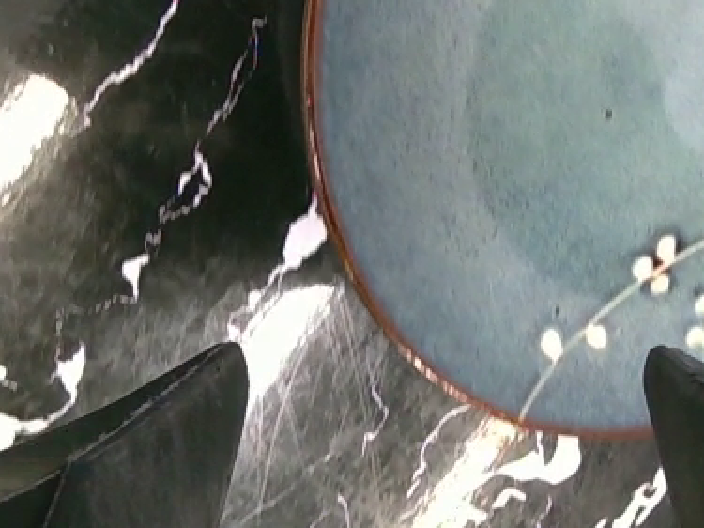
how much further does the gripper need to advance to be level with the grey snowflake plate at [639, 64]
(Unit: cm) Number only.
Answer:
9.7
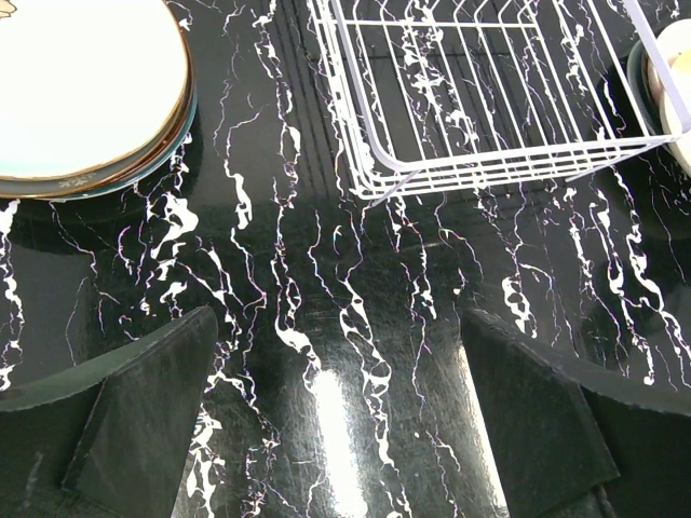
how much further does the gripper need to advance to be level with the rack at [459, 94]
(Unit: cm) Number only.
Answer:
36.3
